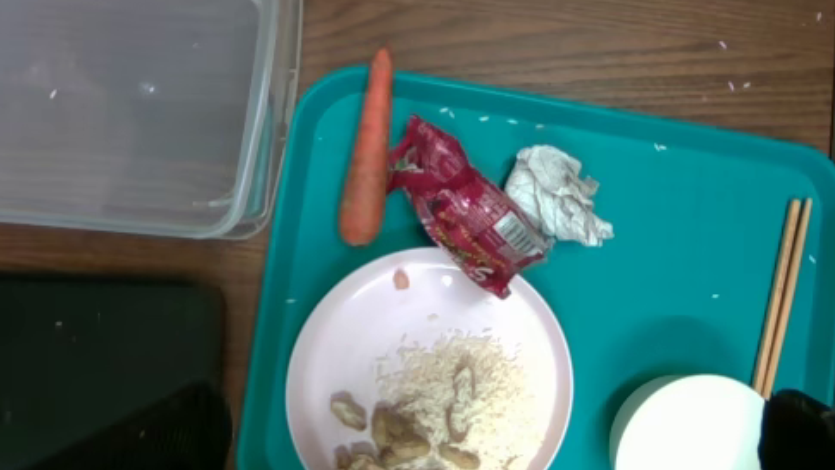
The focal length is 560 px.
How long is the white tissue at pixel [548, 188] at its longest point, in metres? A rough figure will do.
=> My estimate is 0.08 metres.
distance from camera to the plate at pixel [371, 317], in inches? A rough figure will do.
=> Close to 15 inches.
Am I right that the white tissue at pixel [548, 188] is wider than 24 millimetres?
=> Yes
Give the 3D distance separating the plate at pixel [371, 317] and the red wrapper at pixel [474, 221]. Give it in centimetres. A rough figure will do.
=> Approximately 9 centimetres.
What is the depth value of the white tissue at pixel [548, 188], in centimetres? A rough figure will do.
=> The depth is 36 centimetres.
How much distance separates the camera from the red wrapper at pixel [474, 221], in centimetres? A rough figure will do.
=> About 37 centimetres from the camera.
